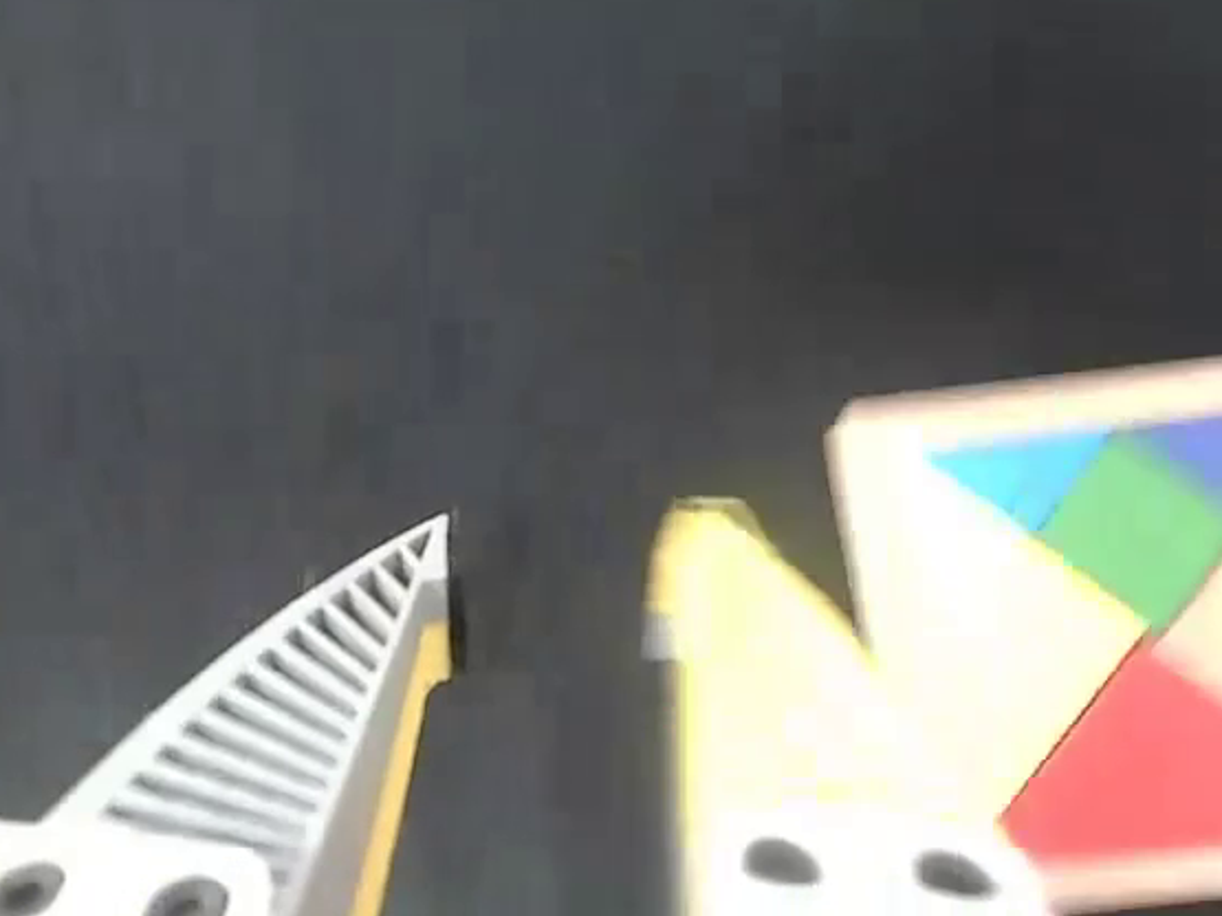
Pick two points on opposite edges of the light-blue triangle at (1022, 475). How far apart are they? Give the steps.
Physical span ≈ 2.0 cm
Edges: (1018, 442), (1030, 529)
Apparent span = sqrt((1030 - 1018)^2 + (529 - 442)^2) = 88 px
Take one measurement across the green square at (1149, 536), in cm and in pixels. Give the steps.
Physical span ≈ 3.5 cm
Edges: (1078, 481), (1203, 579)
Apparent span = sqrt((1203 - 1078)^2 + (579 - 481)^2) = 159 px
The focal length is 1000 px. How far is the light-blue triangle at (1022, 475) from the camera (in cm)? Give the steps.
Distance = focal length * physical span / apparent span = 1000 * 2.0 / 88 = 22.7 cm
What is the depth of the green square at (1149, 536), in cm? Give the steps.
Distance = focal length * physical span / apparent span = 1000 * 3.5 / 159 = 22.0 cm
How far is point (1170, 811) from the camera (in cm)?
22.6
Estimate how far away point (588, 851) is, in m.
0.24
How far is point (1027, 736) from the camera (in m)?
0.23
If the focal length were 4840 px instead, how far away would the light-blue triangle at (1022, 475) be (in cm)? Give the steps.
Distance = focal length * physical span / apparent span = 4840 * 2.0 / 88 = 110.0 cm
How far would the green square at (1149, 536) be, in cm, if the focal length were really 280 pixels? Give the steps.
Distance = focal length * physical span / apparent span = 280 * 3.5 / 159 = 6.2 cm
